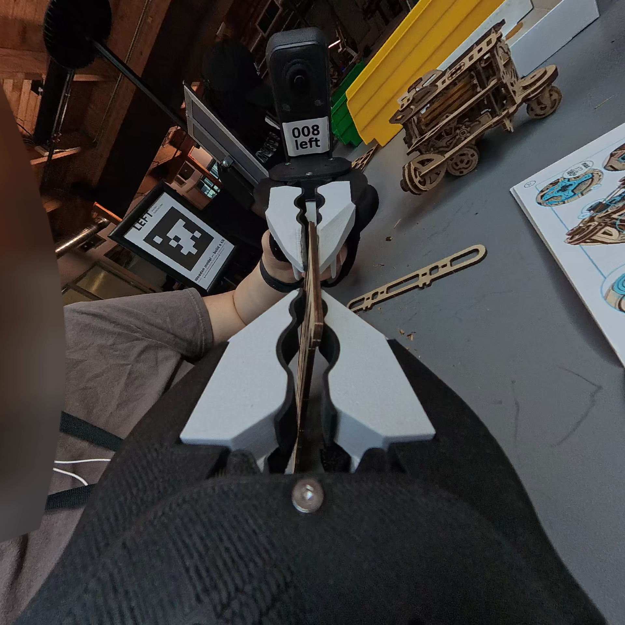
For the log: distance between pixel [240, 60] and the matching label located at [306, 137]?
89.2 centimeters

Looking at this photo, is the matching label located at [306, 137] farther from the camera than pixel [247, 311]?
no

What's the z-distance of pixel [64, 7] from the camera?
116.4 centimeters

